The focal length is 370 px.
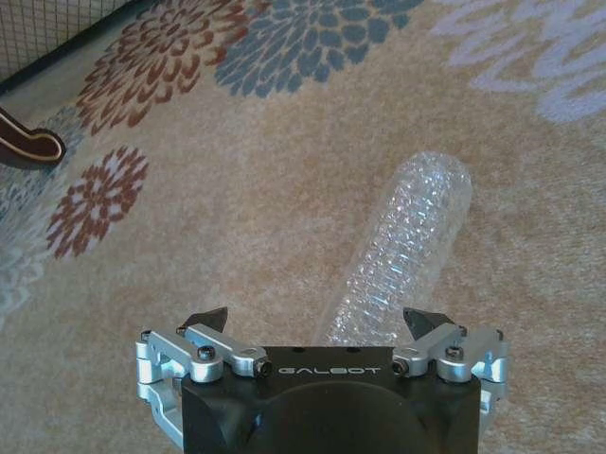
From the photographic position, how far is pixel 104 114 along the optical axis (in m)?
0.775

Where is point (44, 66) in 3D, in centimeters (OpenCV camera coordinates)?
(-84.2, -53.8, 121.2)

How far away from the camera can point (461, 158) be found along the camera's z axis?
33.8 centimetres

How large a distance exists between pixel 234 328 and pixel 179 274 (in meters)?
0.112

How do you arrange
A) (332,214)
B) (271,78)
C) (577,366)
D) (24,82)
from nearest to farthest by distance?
(577,366)
(332,214)
(271,78)
(24,82)

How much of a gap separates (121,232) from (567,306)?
516 millimetres

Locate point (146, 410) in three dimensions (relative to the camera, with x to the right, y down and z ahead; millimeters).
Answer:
(-146, 175, 353)

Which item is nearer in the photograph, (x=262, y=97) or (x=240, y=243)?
(x=240, y=243)

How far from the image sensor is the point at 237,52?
64.4cm

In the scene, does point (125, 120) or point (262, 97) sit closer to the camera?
point (262, 97)

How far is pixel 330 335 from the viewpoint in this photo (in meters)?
0.263

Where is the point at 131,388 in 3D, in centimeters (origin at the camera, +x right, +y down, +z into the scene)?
(-17.1, 16.3, 37.5)

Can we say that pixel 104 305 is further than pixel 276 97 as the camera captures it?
No

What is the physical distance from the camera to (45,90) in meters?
1.071

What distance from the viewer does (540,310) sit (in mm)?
250

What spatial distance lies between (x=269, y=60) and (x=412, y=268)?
1.470 feet

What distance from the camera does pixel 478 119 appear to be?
351 mm

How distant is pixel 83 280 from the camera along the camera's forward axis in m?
0.508

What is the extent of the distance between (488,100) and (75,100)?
3.086 feet

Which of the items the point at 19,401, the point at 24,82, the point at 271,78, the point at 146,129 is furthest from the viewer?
the point at 24,82

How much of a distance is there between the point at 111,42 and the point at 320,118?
87.8 centimetres

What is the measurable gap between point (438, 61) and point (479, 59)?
4.3 centimetres

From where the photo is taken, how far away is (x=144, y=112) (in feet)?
2.272
